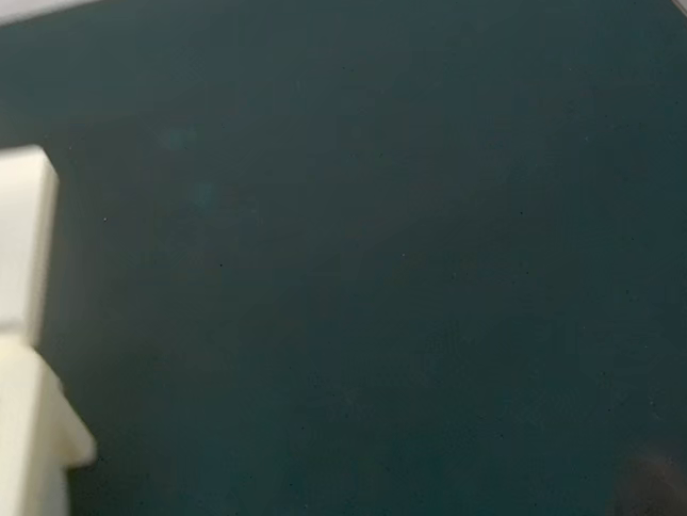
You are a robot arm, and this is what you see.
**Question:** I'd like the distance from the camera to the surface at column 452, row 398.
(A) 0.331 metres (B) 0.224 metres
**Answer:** A

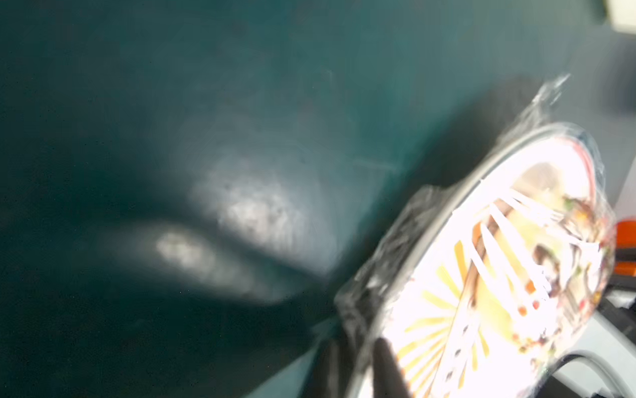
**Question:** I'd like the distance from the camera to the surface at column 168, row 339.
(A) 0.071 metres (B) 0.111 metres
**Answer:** A

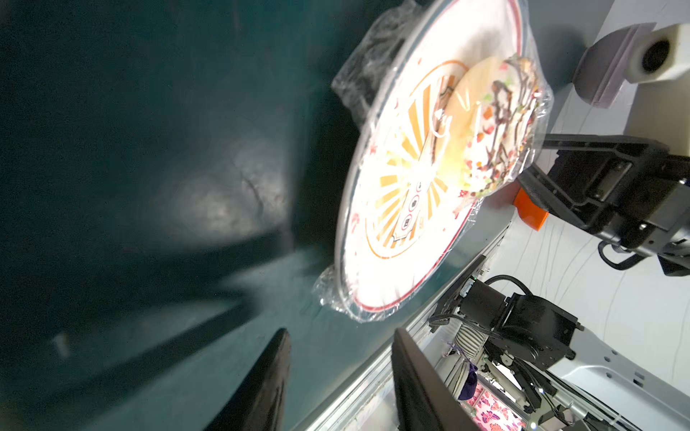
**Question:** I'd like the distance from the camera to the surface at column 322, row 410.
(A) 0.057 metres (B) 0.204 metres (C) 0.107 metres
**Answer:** B

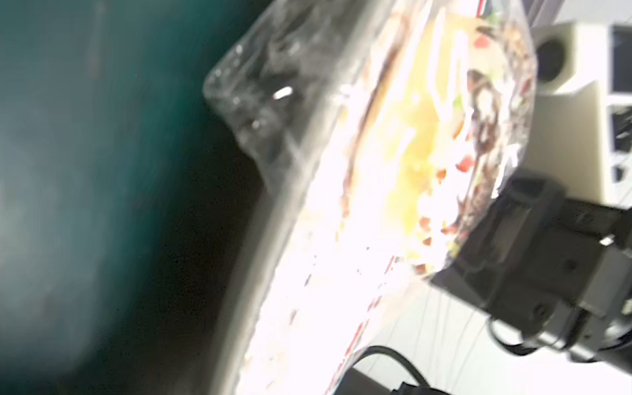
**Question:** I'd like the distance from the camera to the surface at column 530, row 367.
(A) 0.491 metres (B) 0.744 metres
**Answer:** B

